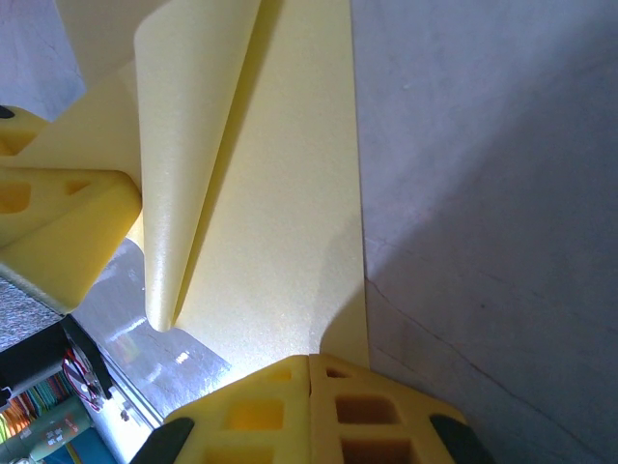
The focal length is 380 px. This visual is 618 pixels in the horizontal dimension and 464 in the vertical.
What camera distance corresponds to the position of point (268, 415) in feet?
0.236

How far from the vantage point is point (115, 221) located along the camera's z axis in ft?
0.336

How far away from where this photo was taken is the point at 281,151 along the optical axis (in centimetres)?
7.0

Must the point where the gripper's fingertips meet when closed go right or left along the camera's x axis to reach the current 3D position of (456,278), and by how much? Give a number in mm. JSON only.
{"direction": "right", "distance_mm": 21}

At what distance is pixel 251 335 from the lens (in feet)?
0.359

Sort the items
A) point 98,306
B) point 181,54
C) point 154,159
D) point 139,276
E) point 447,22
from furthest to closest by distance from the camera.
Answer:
point 98,306 → point 139,276 → point 154,159 → point 181,54 → point 447,22

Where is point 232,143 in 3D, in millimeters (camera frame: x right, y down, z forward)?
(-15, -19, 79)

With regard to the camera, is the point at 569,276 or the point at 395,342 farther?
the point at 395,342

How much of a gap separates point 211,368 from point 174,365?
1.84 inches

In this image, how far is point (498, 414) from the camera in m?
0.061

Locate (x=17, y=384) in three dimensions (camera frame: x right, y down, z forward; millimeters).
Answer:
(-278, 146, 364)

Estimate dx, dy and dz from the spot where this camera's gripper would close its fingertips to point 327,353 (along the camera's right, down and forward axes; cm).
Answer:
(0.4, -0.8, -0.6)

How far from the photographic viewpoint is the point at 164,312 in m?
0.133

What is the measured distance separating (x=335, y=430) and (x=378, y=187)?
0.039 m

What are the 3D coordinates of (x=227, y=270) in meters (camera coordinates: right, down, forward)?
(-0.021, 0.010, 0.103)

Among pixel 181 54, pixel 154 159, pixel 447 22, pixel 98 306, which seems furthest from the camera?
pixel 98 306

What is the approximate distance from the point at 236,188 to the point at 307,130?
0.027 m

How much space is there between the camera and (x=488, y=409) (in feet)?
0.203

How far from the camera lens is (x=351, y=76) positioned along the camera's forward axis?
0.179 feet

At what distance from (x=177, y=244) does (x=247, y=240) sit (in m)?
0.024

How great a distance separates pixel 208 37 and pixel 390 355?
6.5 cm

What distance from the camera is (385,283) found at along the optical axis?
0.067 metres

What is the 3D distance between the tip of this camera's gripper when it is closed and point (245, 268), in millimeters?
31

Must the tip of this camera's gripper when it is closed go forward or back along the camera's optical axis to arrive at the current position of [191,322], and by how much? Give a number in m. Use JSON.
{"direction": "forward", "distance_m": 0.046}

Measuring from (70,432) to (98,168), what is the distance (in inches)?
31.58

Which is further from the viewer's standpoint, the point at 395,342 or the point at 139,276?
the point at 139,276

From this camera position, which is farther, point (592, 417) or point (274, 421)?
point (274, 421)
